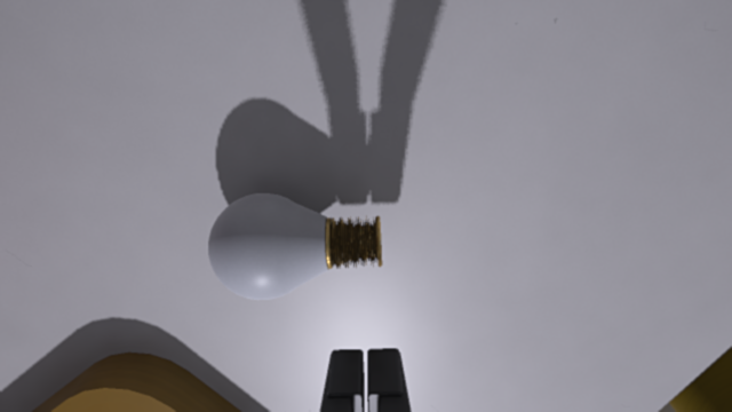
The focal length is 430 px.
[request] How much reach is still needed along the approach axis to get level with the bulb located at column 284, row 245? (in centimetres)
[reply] 1.1 centimetres
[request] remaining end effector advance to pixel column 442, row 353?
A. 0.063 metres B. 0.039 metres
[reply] B
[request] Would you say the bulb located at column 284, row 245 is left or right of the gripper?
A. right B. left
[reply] B
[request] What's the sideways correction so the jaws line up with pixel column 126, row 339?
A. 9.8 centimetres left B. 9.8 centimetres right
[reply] A
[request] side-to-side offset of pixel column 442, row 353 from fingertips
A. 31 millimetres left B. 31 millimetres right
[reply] B
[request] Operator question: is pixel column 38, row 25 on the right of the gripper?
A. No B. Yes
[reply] A
